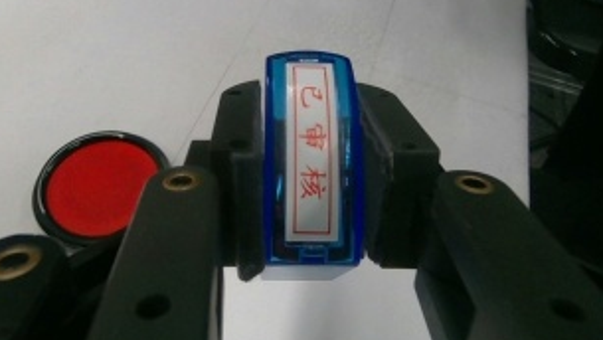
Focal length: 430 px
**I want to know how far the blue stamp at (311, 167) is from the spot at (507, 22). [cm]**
~32.3 cm

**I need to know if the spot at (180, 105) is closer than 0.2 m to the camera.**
Nope

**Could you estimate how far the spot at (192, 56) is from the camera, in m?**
~0.286 m

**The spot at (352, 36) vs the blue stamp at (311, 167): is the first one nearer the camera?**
Nope

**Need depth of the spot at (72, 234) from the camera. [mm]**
~196 mm

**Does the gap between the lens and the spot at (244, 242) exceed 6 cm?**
Yep

